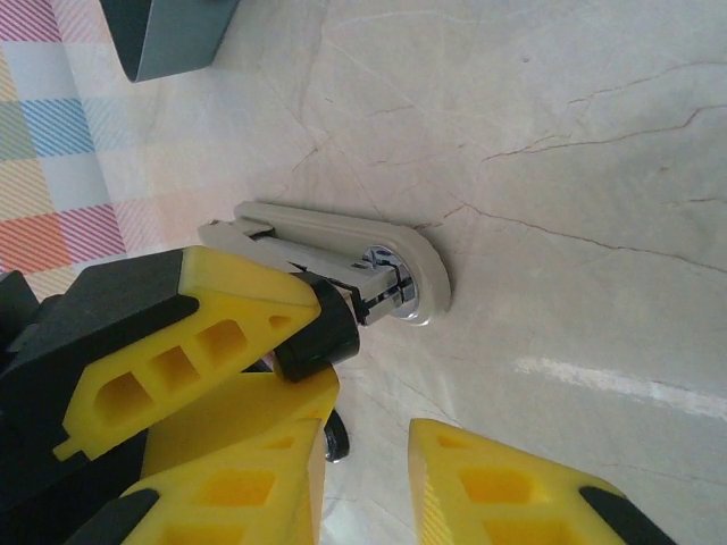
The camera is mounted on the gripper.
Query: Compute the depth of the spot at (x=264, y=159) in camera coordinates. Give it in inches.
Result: 9.3 inches.
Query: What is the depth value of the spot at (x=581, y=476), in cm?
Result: 6.5 centimetres.
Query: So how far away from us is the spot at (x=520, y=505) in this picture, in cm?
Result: 5.8 centimetres.
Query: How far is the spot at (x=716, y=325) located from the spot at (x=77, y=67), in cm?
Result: 76.0 centimetres.
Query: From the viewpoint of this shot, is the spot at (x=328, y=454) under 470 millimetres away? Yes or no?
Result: Yes.
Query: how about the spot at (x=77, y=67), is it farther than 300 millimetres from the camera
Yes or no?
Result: Yes.
